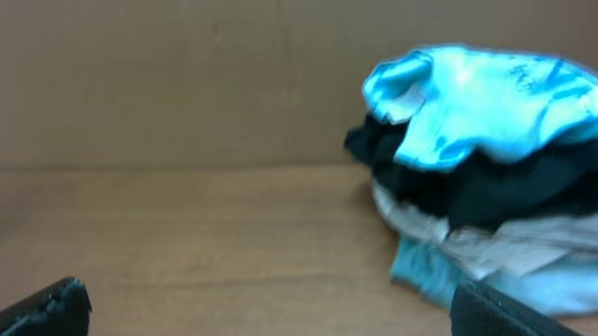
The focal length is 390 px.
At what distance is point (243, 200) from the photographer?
1.955 feet

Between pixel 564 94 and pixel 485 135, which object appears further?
pixel 564 94

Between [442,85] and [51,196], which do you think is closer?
[442,85]

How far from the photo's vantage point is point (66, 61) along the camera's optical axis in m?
0.63

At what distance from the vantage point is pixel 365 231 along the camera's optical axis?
0.50 metres

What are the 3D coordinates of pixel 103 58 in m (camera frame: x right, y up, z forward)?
(-0.327, 0.182, 0.619)

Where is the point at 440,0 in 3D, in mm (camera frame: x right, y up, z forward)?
(183, 217, 510)

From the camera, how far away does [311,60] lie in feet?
1.89

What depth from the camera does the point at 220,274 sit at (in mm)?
455

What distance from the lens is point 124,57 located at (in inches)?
24.13

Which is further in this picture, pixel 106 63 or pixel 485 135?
pixel 106 63

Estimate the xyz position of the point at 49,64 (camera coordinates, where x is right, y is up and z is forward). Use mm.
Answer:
(-437, 182, 640)

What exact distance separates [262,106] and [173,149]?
201mm

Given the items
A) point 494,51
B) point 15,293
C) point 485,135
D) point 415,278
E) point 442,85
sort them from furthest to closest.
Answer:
point 494,51 > point 15,293 > point 415,278 > point 442,85 > point 485,135

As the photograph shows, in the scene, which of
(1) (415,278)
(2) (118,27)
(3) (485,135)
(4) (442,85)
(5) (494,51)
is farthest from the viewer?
(2) (118,27)

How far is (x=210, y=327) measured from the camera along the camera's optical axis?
0.39m

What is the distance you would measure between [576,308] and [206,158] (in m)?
0.55

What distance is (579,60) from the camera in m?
0.53

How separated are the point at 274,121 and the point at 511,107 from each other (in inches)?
14.47

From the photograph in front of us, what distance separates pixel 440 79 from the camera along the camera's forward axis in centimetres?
36.1

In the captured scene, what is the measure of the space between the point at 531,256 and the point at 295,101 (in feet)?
1.25

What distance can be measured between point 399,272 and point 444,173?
0.394 feet

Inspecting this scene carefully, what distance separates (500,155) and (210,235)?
36.2cm
